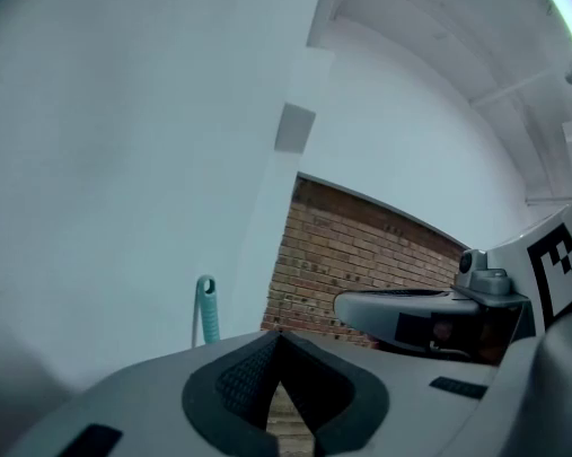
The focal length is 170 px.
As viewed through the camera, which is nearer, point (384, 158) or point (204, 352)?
point (204, 352)

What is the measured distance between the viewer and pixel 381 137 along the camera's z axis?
94.6 centimetres

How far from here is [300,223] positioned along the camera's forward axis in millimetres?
1037

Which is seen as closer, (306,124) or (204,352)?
(204,352)

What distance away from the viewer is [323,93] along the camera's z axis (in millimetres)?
889

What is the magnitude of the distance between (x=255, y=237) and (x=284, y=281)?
387mm

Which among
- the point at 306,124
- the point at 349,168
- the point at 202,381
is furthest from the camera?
the point at 349,168

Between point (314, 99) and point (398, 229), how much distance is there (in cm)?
100.3

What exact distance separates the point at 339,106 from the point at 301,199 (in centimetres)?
61.2

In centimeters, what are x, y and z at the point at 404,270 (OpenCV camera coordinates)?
(88.7, 29.2, 111.2)

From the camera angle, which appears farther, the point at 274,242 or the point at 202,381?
the point at 274,242

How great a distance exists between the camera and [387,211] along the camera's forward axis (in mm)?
1090

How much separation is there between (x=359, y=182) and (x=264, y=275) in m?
0.741

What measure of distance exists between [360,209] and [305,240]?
0.421m

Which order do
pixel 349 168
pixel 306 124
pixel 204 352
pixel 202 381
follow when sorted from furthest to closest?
pixel 349 168, pixel 306 124, pixel 204 352, pixel 202 381

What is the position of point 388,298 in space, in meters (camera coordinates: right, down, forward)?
(0.067, 0.043, 0.095)

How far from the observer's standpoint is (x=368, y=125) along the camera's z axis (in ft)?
3.058

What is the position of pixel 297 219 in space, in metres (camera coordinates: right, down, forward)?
(0.069, -0.056, 1.035)

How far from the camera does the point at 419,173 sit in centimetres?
98.6

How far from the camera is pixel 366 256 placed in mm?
1081

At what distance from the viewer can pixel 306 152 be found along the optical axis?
89.9 cm

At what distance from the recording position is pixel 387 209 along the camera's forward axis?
1063 millimetres

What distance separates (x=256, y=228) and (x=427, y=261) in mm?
1328
